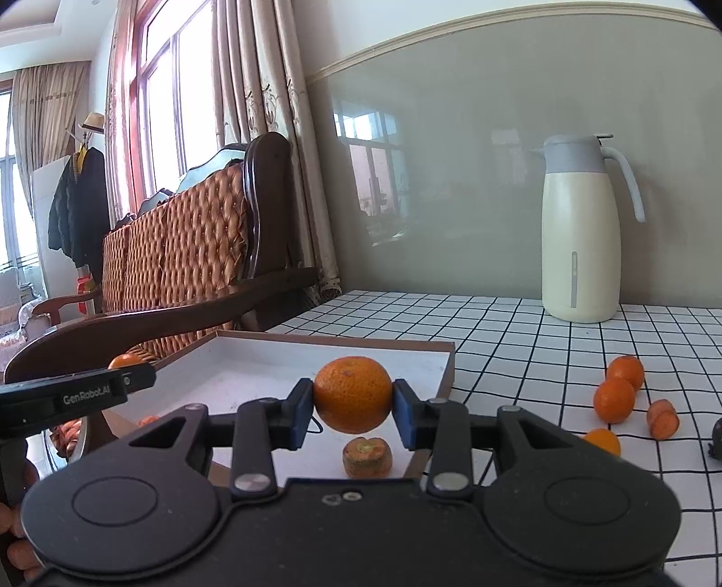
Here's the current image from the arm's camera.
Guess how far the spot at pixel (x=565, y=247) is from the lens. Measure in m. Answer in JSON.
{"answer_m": 0.402}

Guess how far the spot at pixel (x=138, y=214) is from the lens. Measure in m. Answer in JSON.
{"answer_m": 1.285}

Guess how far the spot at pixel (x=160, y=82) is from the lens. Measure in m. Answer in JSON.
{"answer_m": 1.375}

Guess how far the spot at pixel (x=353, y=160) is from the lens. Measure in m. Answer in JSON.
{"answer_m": 0.726}

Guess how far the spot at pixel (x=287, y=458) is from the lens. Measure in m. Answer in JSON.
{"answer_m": 0.257}

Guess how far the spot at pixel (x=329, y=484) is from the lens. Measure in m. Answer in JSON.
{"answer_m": 0.057}

